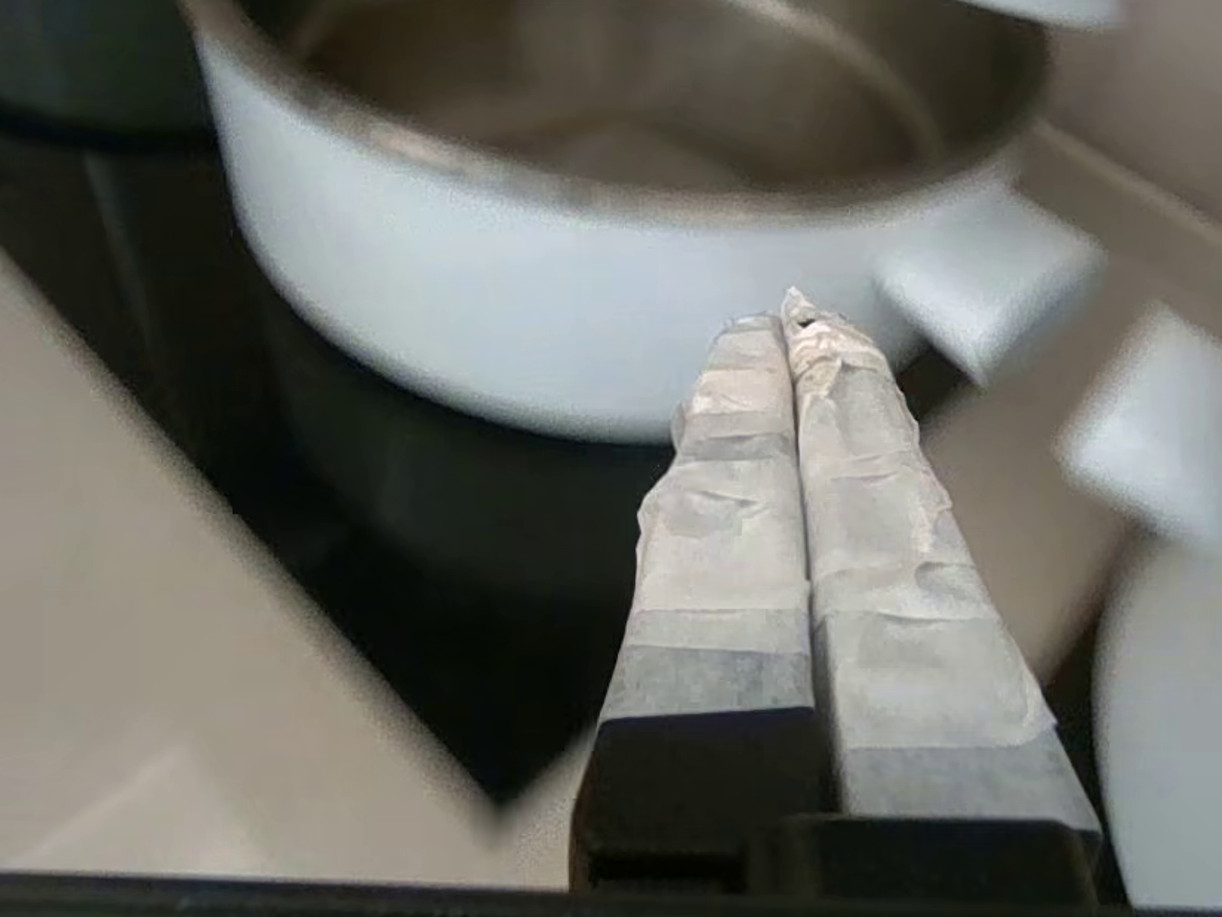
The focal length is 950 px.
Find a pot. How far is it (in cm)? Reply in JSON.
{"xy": [597, 119], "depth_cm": 44.1}
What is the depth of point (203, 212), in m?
0.366
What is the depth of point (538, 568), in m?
0.286
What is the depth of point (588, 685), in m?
0.264
